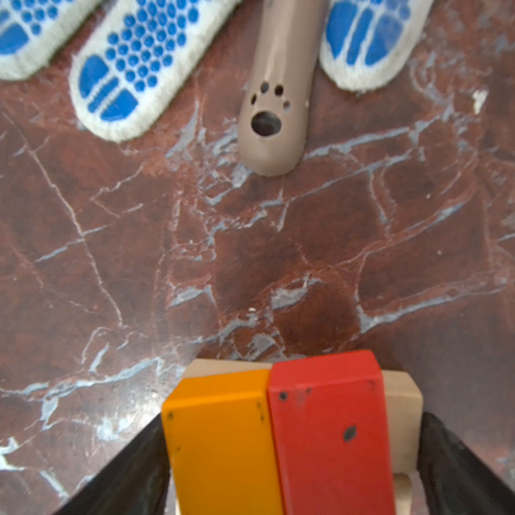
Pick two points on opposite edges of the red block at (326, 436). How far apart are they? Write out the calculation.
Physical span: about 2.9 cm
Edges: (275, 442), (387, 431)
Span in pixels = sqrt((387 - 275)^2 + (442 - 431)^2) = 113 px
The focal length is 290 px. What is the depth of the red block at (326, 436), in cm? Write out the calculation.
Distance from the camera = focal length * physical span / span in pixels = 290 * 2.9 / 113 = 7.4 cm
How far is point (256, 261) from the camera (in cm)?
10.0
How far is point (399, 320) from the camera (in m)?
0.10
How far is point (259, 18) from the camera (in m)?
0.09
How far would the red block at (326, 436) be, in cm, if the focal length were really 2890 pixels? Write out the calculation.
Distance from the camera = focal length * physical span / span in pixels = 2890 * 2.9 / 113 = 74.2 cm
